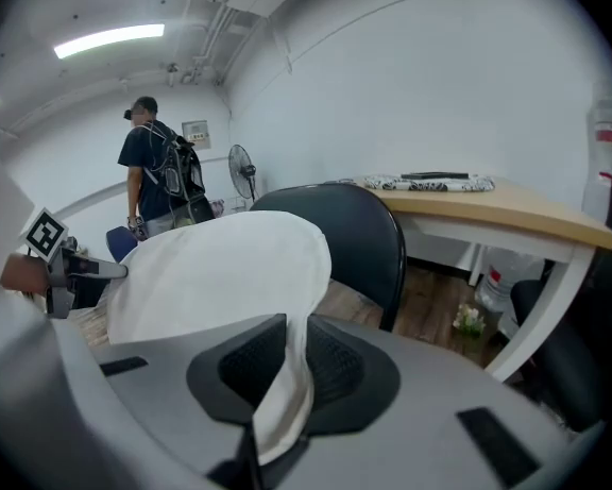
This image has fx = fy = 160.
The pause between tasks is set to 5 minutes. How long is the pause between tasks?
5 minutes
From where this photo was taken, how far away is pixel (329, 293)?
1.12 m
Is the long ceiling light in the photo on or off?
On
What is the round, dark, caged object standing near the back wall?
An electric fan
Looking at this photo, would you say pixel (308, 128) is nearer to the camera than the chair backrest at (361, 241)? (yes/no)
No
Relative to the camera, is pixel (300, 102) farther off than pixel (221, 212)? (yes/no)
No
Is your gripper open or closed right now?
Closed on white fabric
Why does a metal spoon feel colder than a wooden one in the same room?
Metal conducts heat away from your hand faster than wood does.
